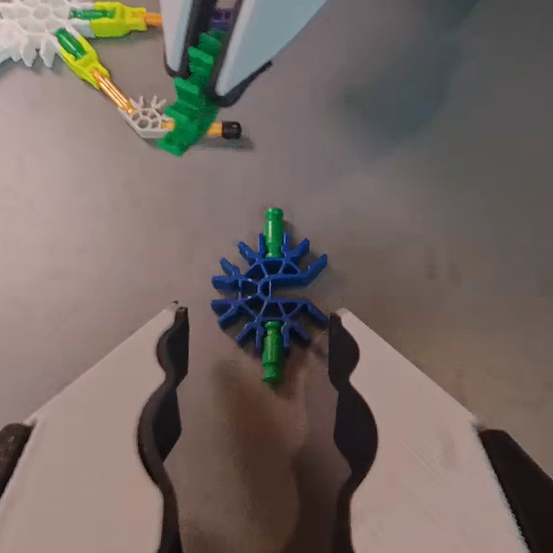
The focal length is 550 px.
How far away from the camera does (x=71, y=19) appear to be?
21.9 centimetres

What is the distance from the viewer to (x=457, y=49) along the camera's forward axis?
20.6 centimetres

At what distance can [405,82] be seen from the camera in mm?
202

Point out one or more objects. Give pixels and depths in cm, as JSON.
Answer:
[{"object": "blue snowflake connector", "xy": [270, 293], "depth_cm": 16.4}, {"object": "green connector", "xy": [193, 96], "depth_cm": 13.4}]

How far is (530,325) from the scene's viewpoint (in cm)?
16.0

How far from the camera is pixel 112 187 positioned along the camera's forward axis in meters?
0.191

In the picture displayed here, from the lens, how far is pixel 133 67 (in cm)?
21.3

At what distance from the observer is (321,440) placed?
0.486ft

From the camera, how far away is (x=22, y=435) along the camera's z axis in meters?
0.088
